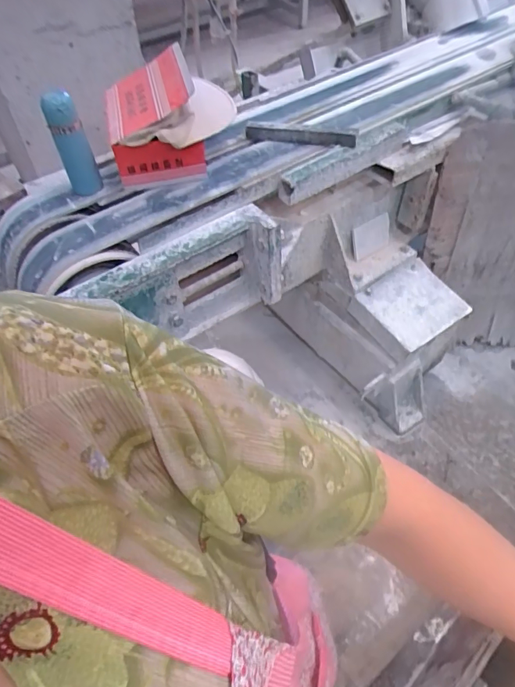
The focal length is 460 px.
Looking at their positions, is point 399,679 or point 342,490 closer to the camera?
point 342,490

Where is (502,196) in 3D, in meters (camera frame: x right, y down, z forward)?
(0.741, -0.444, 1.406)

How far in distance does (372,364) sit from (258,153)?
0.662 meters

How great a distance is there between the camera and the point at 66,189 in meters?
1.046

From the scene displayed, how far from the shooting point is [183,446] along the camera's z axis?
20.2 cm

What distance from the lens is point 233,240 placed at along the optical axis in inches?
39.24

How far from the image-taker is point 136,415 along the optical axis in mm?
181

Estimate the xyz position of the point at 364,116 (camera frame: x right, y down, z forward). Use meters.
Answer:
(0.280, -0.596, 1.219)

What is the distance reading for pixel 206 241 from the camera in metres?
0.945

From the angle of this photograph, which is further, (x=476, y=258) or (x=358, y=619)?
(x=476, y=258)

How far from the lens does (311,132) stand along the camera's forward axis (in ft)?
3.666

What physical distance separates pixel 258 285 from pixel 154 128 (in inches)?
15.96

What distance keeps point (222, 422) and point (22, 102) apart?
1.888 m

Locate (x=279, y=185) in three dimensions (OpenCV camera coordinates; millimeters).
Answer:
(50, -354, 1044)

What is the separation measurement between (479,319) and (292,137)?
0.940 meters

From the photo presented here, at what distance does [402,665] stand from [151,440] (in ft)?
3.758

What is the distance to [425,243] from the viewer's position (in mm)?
1451

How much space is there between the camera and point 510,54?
1.492 meters

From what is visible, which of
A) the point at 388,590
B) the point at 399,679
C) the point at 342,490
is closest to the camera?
the point at 342,490

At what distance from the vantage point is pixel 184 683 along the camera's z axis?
0.205m

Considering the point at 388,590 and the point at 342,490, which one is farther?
the point at 388,590

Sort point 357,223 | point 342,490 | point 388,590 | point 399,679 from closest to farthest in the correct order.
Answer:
point 342,490, point 399,679, point 388,590, point 357,223

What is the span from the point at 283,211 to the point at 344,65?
24.48 inches
